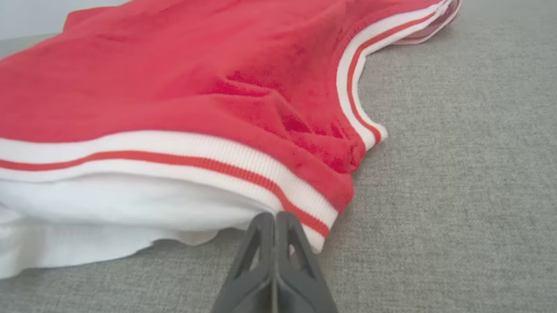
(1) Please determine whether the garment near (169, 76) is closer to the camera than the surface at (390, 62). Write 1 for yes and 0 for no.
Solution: 1
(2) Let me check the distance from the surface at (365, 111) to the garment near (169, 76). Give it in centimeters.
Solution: 9.6
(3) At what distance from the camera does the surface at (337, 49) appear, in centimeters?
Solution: 21.3
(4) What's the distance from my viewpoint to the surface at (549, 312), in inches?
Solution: 3.9
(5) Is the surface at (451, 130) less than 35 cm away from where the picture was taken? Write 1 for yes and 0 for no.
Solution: 1
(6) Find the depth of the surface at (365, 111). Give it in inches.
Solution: 7.4
